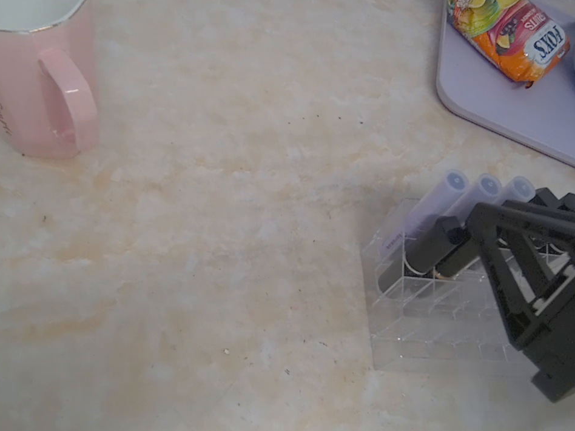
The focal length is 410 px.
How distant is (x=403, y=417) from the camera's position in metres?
0.28

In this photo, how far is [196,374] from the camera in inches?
9.93

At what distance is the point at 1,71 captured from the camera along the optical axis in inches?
8.72

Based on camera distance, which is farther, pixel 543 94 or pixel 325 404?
pixel 543 94

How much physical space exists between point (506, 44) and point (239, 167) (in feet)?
1.17

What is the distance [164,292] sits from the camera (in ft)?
0.90

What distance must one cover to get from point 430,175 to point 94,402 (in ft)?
1.14

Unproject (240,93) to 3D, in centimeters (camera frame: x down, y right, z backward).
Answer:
(-10.1, -4.5, -39.5)

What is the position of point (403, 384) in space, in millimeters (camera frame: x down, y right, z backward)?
(118, 85, -296)

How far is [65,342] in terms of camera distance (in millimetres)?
236

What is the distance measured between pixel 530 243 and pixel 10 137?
327 millimetres

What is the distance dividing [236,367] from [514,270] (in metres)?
0.18

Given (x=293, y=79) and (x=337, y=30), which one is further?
(x=337, y=30)

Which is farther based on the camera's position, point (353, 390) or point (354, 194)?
point (354, 194)

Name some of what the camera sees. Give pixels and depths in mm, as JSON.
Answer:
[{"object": "organizer", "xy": [427, 331], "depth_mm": 324}]

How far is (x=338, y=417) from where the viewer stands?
26.7 centimetres

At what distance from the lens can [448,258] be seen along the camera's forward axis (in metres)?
0.27

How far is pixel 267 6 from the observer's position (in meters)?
0.47
